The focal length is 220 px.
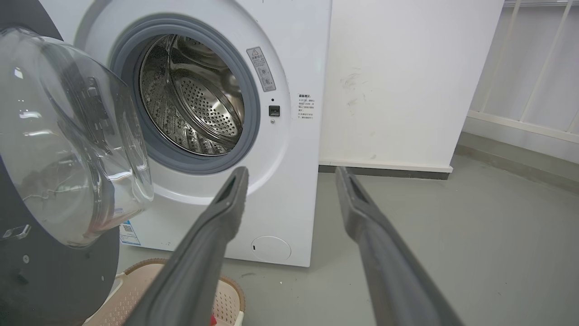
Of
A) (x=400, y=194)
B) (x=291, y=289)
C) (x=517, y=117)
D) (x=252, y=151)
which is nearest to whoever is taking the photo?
(x=252, y=151)

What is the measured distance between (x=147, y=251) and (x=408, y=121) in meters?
1.150

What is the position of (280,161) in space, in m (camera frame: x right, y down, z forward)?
(-0.016, 0.004, 0.491)

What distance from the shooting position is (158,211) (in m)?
0.615

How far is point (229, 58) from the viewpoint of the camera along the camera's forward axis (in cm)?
41.9

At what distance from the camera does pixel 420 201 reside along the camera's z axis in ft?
3.176

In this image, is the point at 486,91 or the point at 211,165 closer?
the point at 211,165

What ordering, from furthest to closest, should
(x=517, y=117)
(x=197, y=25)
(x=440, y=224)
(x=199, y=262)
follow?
(x=517, y=117) → (x=440, y=224) → (x=197, y=25) → (x=199, y=262)

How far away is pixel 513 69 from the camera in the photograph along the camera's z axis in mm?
1119

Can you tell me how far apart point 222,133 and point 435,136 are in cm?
95.6

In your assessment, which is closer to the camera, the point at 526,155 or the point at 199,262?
the point at 199,262

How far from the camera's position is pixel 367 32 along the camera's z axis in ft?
2.828

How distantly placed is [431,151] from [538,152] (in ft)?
2.650

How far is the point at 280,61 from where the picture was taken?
1.337 ft

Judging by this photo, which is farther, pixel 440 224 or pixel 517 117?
pixel 517 117

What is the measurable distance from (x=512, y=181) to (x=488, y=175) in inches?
3.98

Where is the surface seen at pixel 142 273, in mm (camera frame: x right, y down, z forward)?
(-343, 267, 514)

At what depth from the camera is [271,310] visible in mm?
573

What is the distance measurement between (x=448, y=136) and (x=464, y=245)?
1.635ft

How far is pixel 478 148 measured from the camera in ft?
4.242

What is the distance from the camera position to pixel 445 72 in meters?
0.892

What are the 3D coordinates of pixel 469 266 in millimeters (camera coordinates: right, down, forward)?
(570, 336, 676)

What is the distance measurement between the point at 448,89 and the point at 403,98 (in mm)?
181
